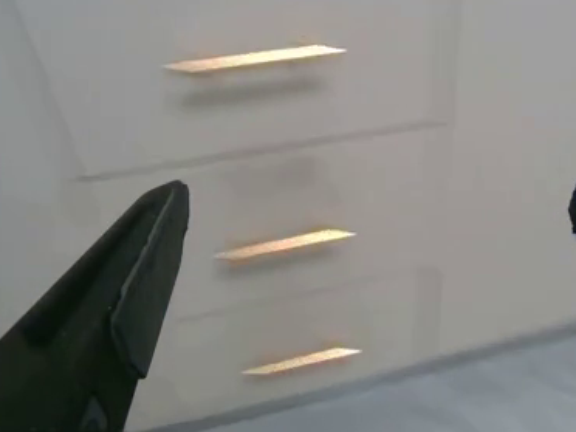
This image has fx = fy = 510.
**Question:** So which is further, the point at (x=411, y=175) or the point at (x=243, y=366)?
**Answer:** point at (x=243, y=366)

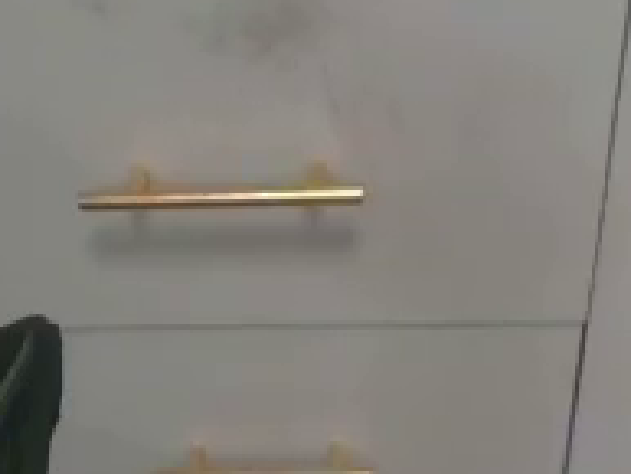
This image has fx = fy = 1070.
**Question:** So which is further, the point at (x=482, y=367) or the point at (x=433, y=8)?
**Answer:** point at (x=482, y=367)

